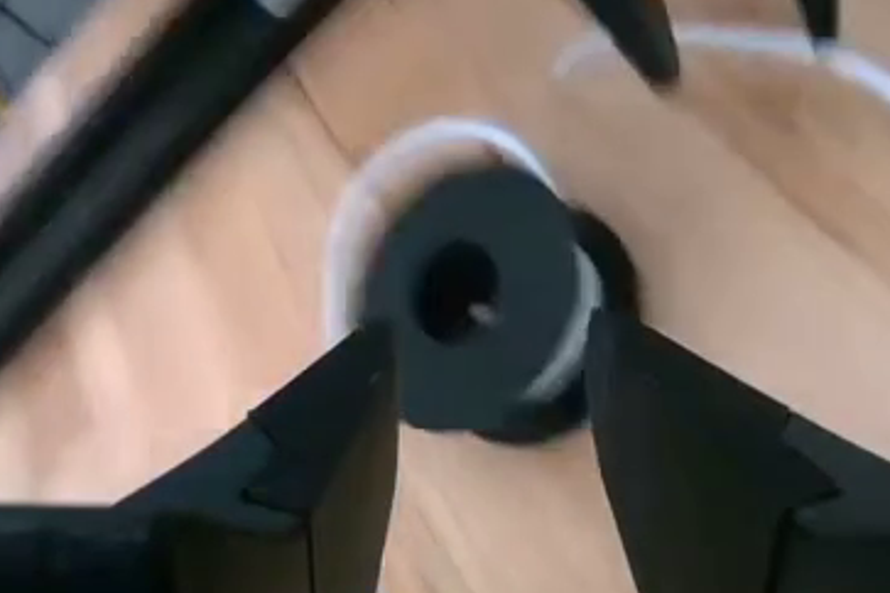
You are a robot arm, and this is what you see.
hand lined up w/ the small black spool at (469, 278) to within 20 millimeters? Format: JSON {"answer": false}
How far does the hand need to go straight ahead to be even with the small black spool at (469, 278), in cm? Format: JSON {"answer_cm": 8.9}
